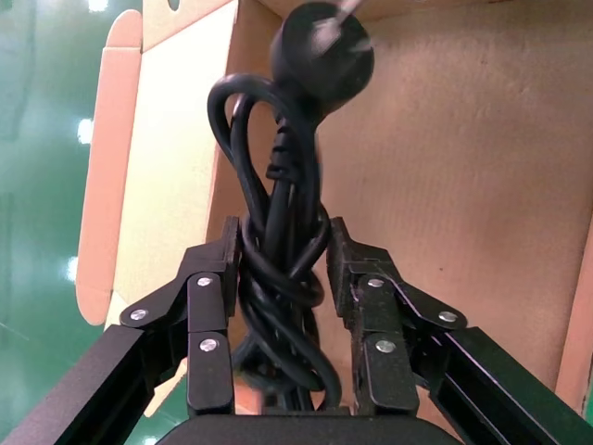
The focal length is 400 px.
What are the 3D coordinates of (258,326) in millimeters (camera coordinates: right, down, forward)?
(-14, 38, 145)

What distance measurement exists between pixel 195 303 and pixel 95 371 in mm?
31

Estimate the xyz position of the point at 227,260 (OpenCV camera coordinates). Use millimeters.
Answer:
(-23, 13, 132)

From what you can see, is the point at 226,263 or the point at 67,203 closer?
the point at 226,263

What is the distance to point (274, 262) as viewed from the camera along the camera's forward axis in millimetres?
148

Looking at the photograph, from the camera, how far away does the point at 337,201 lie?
0.825 feet

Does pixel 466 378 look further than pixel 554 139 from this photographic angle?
No

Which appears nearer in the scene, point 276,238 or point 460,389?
point 460,389

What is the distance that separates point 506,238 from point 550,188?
0.097 ft

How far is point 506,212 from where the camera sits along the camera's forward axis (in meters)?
0.205

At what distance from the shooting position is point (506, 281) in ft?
0.671

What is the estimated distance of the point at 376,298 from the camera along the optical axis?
11.6 centimetres

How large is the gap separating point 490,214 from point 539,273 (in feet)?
0.114

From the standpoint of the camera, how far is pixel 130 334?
0.313 feet

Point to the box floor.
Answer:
(470, 186)

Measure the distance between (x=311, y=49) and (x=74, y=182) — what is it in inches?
15.66

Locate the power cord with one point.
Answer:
(279, 213)

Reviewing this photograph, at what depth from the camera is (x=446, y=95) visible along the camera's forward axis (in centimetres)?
22.2

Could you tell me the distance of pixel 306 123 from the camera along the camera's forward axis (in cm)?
13.8
